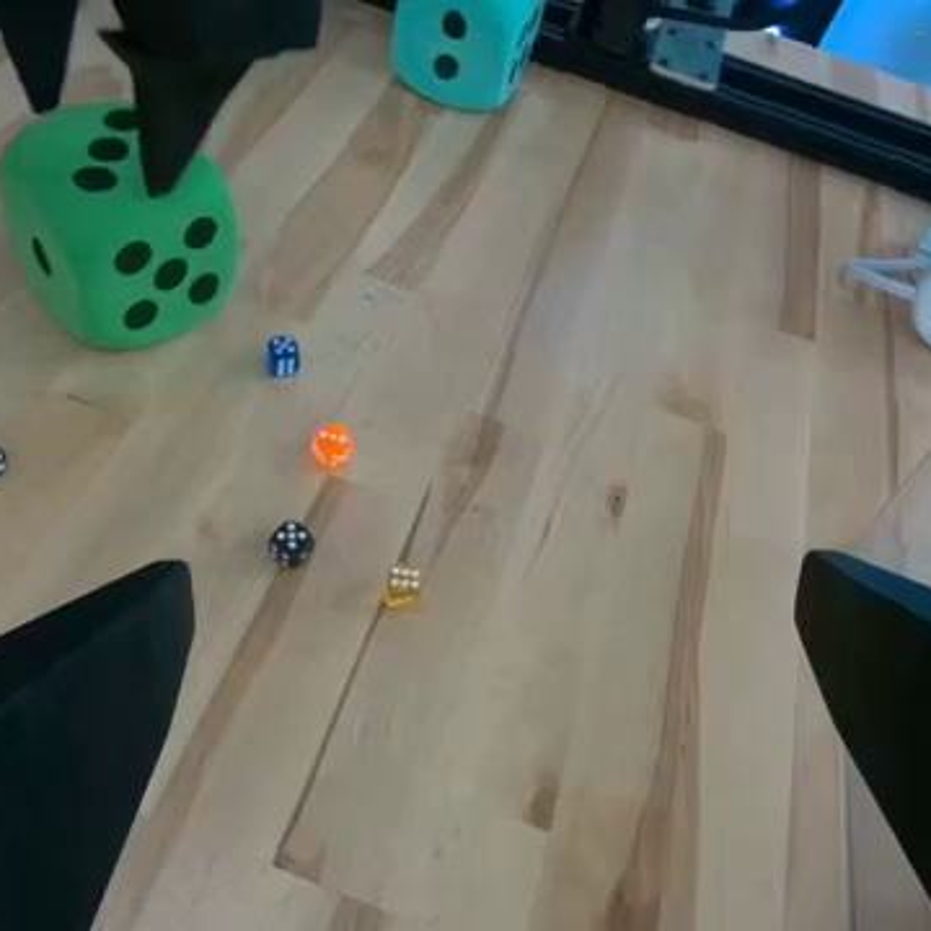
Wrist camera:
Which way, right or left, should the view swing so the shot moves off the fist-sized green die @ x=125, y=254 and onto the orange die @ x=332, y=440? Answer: Right.
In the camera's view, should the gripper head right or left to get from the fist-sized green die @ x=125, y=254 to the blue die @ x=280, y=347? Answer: Right.
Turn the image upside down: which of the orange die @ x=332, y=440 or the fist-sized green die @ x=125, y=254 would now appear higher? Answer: The orange die.
